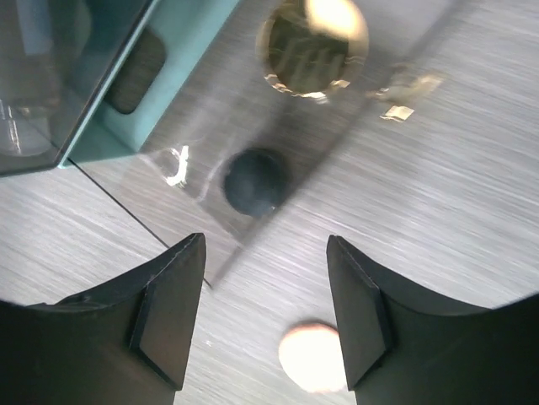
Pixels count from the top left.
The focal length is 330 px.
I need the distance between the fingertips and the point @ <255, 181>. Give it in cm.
I'd put it at 7.8 centimetres.
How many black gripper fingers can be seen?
There are two black gripper fingers.
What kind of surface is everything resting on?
A pale grey, wood-grain surface
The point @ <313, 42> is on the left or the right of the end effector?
Right, no doubt.
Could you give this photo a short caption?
A robot gripper hovers over a clear container and several small round objects.
